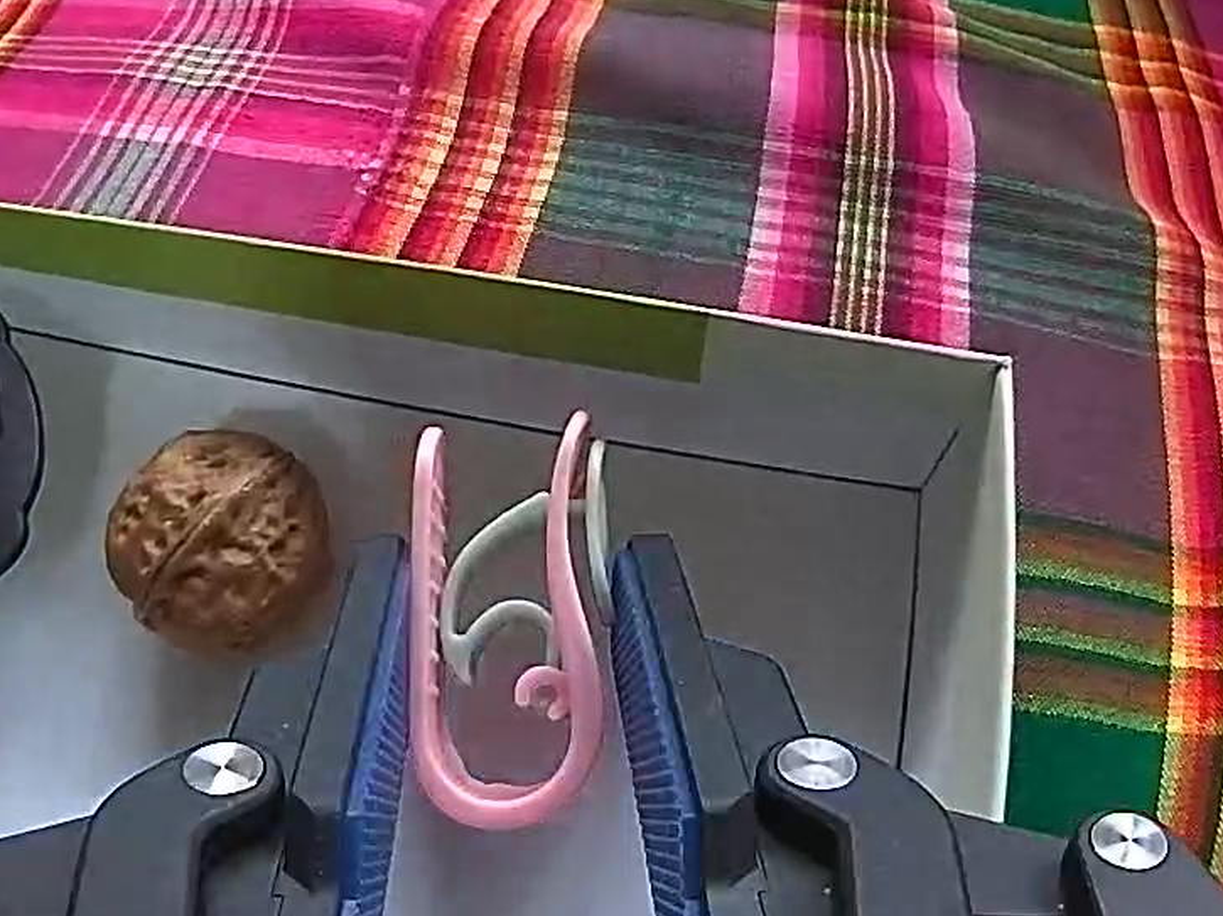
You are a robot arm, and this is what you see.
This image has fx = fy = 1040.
- After a horizontal flip of this frame, like a selfie preview, where would the walnut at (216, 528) appear: left or right?
= right
- Which side of the walnut, right or left in the image, would need padding to protect it from a sideways knock against the pink-and-white clip?
= right
- With y measured upward from the image's bottom edge, is the y of the pink-and-white clip less than the y of the walnut?
= yes
